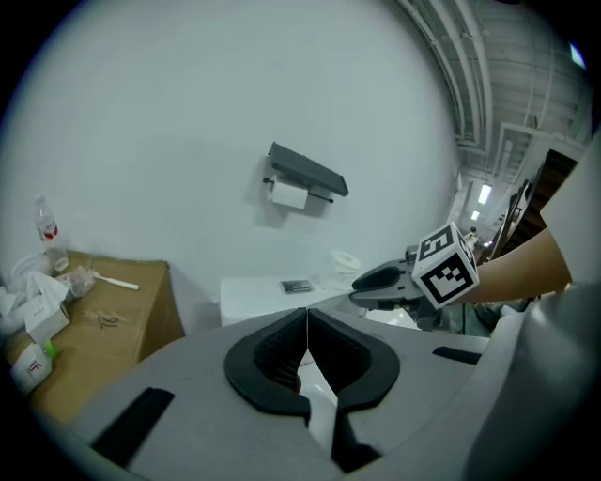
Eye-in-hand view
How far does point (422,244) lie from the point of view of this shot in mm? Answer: Approximately 174 millimetres.
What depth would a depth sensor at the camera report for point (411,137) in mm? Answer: Maybe 624 millimetres.
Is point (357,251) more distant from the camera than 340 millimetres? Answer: yes
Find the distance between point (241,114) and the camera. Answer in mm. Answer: 292 millimetres, roughly.
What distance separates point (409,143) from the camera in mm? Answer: I'd estimate 636 millimetres.
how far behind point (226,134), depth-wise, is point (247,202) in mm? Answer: Just about 115 millimetres.
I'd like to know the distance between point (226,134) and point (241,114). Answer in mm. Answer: My estimate is 71 millimetres.
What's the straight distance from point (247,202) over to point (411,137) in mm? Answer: It's about 994 millimetres.
